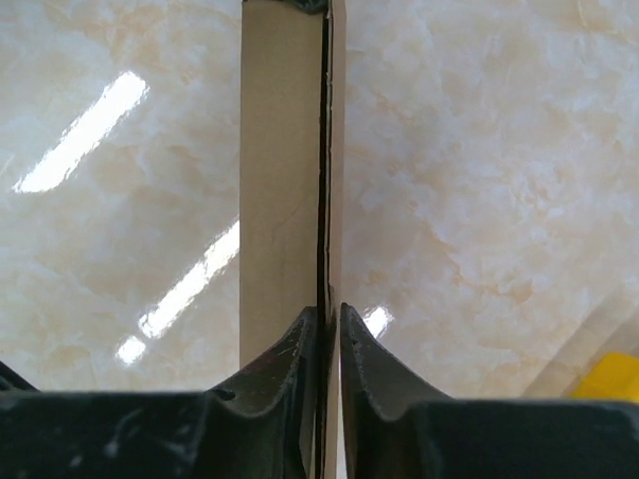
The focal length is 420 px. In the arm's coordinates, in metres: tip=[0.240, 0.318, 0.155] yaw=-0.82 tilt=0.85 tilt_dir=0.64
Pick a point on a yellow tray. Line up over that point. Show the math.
Yellow tray: at (636, 382)
Where the gripper would land: (305, 280)
Error right in the picture ≈ 0.212 m
Error up in the picture ≈ -0.063 m
Picture right, in the arm's axes = (cos(yaw), sin(yaw)) = (cos(-0.82), sin(-0.82)) = (0.682, -0.731)
Picture up, in the arm's axes = (-sin(yaw), cos(yaw)) = (0.731, 0.682)
Move = error right · picture right + error up · picture up = 0.212 · (0.682, -0.731) + (-0.063) · (0.731, 0.682) = (0.099, -0.198) m
Goal = tip + move = (0.240, 0.318) + (0.099, -0.198) = (0.339, 0.120) m
Distance to move = √(0.099² + (-0.198)²) = 0.221 m
Lined up before moving (within 0.02 m)? 0.221 ≥ 0.02, so no
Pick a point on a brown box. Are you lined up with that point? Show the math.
Brown box: at (281, 159)
Where the gripper would land: (305, 280)
Error right in the picture ≈ -0.018 m
Error up in the picture ≈ 0.056 m
Picture right, in the arm's axes = (cos(yaw), sin(yaw)) = (cos(-0.82), sin(-0.82)) = (0.682, -0.731)
Picture up, in the arm's axes = (-sin(yaw), cos(yaw)) = (0.731, 0.682)
Move = error right · picture right + error up · picture up = -0.018 · (0.682, -0.731) + 0.056 · (0.731, 0.682) = (0.029, 0.051) m
Goal = tip + move = (0.240, 0.318) + (0.029, 0.051) = (0.269, 0.369) m
Distance to move = √(0.029² + 0.051²) = 0.059 m
Lined up (within 0.02 m)? 0.059 ≥ 0.02, so no
